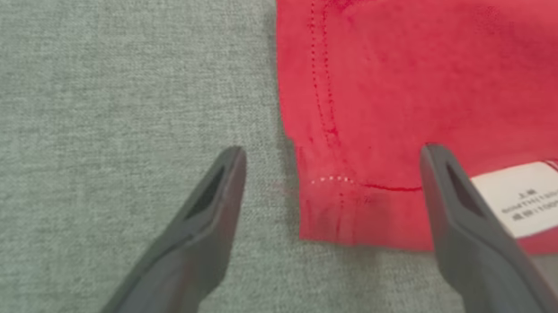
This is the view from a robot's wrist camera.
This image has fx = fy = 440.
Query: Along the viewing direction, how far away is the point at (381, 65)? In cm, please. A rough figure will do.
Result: 14
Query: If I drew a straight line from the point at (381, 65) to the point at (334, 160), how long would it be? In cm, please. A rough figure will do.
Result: 4
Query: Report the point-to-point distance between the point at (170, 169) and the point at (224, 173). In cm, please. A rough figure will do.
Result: 4
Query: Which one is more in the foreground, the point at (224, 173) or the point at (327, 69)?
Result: point at (224, 173)
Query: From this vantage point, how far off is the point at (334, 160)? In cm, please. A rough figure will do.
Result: 12
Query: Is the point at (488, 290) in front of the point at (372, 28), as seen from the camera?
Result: yes
